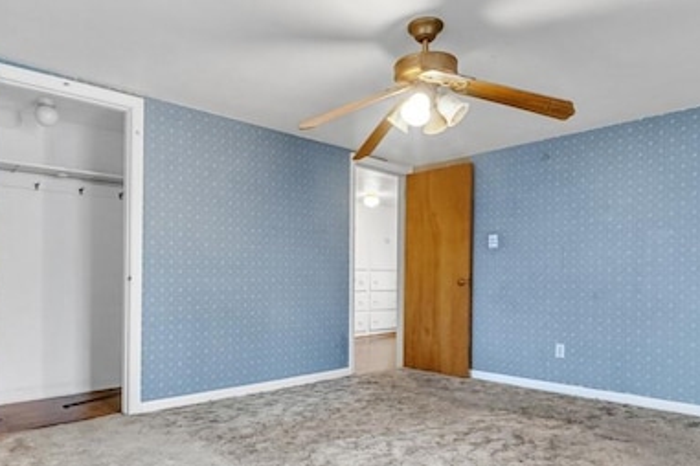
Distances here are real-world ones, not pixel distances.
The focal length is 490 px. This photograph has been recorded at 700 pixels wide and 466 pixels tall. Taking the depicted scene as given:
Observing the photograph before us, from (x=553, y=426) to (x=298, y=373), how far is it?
215cm

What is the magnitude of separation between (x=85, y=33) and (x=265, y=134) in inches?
69.5

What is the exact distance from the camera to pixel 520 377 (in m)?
4.54

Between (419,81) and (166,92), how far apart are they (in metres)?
1.91

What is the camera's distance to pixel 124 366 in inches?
131

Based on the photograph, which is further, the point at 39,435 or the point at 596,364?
the point at 596,364

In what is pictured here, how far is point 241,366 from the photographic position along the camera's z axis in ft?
12.9

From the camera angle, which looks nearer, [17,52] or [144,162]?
[17,52]

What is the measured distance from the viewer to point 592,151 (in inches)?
171

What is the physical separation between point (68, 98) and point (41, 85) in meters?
0.18

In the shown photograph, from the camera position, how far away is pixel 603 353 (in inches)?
161

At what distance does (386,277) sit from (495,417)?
508cm

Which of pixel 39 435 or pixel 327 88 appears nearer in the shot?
pixel 39 435

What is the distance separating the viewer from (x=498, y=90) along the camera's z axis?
8.16ft

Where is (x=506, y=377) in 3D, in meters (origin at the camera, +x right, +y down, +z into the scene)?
(1.47, 1.38, 4.62)

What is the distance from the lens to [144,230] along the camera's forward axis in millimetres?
3497

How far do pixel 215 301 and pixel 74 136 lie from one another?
1.81 m

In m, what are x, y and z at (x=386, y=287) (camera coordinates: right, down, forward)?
(0.61, 0.96, 8.40)

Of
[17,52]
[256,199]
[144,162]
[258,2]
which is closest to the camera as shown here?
[258,2]

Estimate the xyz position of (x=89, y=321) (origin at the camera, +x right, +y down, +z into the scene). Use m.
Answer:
(-2.21, 0.76, 4.02)

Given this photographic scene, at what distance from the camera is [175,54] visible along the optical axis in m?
2.93

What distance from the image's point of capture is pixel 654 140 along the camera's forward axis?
4.01 m

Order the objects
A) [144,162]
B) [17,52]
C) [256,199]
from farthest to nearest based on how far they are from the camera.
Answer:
[256,199], [144,162], [17,52]
